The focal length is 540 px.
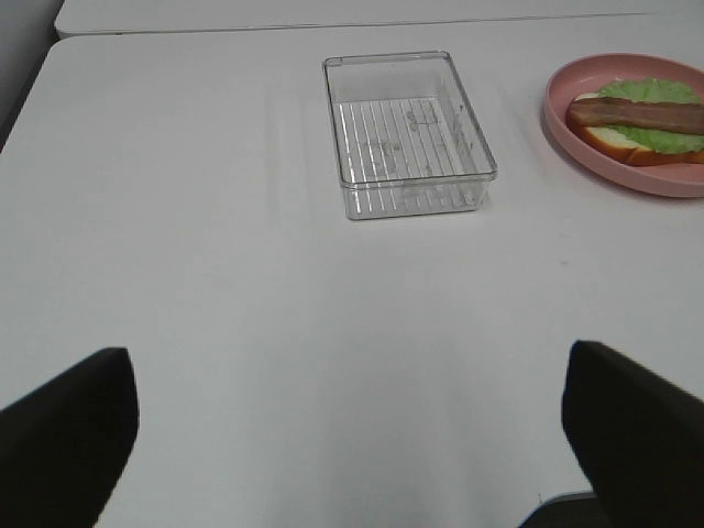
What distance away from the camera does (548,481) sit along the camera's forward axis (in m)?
0.338

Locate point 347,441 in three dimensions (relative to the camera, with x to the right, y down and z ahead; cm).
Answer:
(-0.2, 13.1, 35.3)

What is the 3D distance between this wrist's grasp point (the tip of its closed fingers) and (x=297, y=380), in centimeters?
27.0

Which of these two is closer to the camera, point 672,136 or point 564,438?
point 564,438

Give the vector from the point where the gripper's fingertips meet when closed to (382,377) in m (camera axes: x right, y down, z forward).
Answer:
(0.023, 0.065, 0.261)

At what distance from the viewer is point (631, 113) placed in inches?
20.85

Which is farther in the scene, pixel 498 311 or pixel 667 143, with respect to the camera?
pixel 667 143

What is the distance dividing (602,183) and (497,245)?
13.6 centimetres

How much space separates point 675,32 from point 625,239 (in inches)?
15.25

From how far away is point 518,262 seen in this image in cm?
45.2

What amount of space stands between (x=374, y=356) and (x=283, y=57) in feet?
1.338

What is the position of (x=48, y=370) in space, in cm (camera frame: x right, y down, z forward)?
(-21.1, 9.1, 38.4)

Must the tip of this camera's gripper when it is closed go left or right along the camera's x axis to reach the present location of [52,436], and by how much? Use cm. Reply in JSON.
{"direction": "left", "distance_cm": 4.8}

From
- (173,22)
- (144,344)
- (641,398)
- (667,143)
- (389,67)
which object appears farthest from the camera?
(173,22)

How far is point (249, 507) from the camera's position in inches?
12.87

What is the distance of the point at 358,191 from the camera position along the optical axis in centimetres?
46.5

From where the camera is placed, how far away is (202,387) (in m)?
0.377

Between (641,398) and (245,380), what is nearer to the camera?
(641,398)

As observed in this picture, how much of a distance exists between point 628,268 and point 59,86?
0.601 meters

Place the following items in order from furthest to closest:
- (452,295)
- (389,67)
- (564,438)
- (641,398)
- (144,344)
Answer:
(389,67) > (452,295) > (144,344) > (564,438) > (641,398)

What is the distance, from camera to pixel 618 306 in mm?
424

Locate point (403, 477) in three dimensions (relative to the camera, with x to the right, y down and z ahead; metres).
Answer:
(0.033, 0.147, 0.338)

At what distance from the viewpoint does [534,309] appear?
0.421 m

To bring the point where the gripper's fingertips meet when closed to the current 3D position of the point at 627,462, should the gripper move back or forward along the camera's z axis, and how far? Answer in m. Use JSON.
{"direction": "back", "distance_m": 0.022}

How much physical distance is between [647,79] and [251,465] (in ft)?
1.756

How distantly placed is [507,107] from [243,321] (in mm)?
371

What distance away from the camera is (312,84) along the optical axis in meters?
0.615
